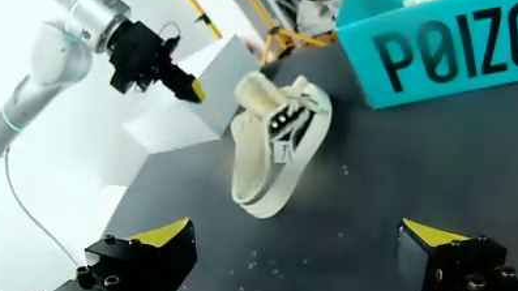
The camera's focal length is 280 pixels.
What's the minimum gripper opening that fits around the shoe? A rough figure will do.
13 cm.
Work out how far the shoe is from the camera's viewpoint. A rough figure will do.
41 cm.
